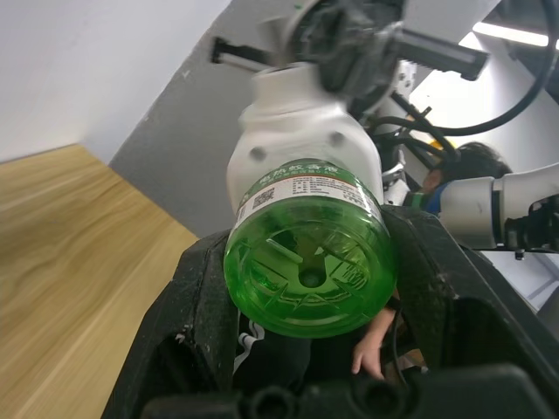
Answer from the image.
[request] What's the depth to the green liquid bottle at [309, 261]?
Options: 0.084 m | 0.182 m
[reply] 0.084 m
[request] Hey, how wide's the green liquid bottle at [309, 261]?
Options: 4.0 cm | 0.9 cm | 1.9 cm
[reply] 4.0 cm
